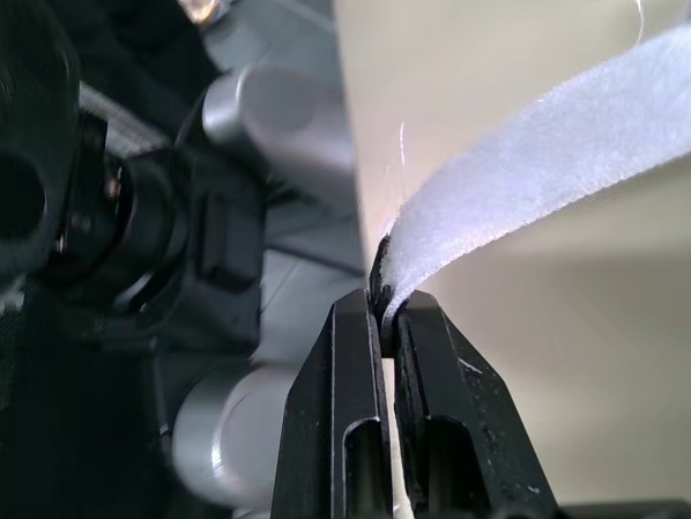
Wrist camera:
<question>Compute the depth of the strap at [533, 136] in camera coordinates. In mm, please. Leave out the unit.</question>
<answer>70</answer>
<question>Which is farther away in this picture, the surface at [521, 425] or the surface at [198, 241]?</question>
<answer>surface at [198, 241]</answer>
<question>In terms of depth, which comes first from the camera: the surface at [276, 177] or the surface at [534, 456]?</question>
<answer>surface at [534, 456]</answer>
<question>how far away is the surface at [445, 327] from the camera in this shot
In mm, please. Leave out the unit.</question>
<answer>77</answer>
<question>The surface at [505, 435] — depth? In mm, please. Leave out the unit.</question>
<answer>62</answer>
